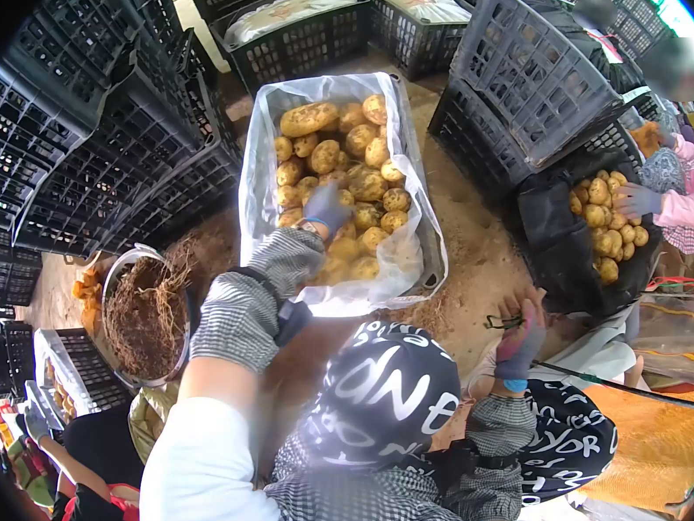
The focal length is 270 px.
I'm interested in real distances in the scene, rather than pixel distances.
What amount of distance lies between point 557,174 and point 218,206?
0.939 meters

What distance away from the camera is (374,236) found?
51.7cm

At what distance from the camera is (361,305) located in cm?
41.6

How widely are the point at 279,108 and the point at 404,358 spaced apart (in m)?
0.630

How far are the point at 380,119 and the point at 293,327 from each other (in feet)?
1.602

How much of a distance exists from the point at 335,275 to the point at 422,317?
1.128ft

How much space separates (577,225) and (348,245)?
0.536 m

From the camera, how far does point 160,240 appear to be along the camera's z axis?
2.495ft

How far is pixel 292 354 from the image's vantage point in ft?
2.366

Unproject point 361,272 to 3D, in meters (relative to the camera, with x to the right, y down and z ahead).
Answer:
(0.027, 0.022, 0.506)

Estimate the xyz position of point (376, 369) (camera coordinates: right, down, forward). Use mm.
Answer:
(25, 95, 222)

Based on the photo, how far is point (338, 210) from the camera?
0.507m

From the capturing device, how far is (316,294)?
17.68 inches

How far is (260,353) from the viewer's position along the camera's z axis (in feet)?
0.862

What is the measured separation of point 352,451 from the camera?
0.230 m

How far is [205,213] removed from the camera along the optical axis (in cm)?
75.1

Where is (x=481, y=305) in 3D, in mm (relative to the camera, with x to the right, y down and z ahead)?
(393, 132, 717)

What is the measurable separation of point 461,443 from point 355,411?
24.5 centimetres

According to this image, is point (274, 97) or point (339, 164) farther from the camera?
point (339, 164)
